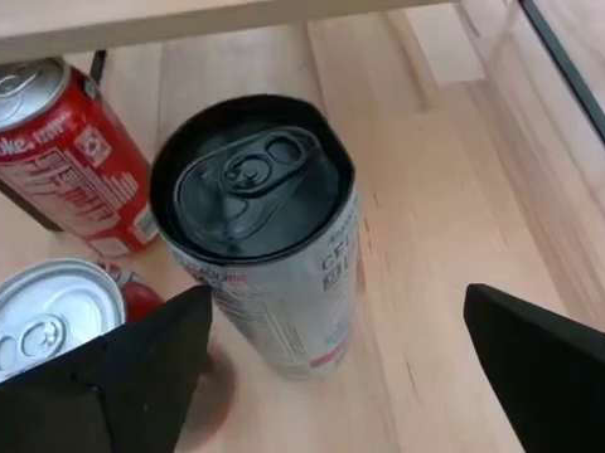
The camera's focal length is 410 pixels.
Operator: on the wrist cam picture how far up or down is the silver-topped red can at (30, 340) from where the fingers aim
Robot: Down by 1.9 centimeters.
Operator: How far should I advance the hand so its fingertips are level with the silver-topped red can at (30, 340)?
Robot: Approximately 0.6 centimeters.
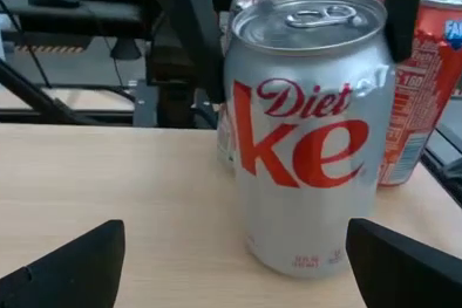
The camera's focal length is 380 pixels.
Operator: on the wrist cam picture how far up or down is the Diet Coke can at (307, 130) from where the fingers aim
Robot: Up by 2.1 centimeters.
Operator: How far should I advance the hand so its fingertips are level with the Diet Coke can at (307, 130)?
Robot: Approximately 3.1 centimeters.
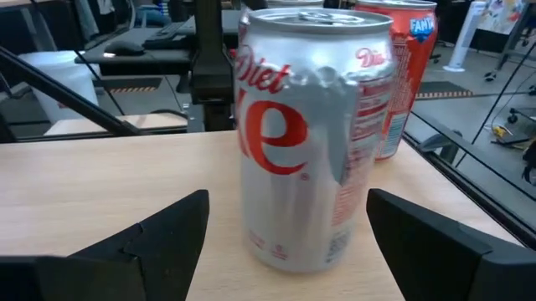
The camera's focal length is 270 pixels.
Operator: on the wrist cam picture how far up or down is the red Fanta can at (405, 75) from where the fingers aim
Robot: Up by 3.9 centimeters.
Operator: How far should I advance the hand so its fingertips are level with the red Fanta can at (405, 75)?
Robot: Approximately 9.8 centimeters.
